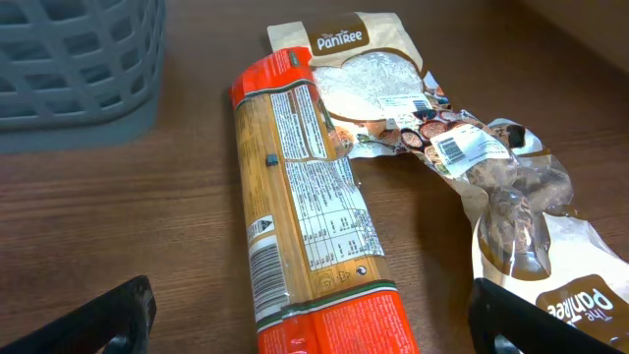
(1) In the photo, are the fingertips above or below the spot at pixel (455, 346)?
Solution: above
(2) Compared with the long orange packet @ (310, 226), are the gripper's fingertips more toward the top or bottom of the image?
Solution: bottom
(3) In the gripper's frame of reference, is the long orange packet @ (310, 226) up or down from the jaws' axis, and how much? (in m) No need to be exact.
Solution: down: 0.04m
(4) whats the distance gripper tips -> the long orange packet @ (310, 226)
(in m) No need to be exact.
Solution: 0.10m
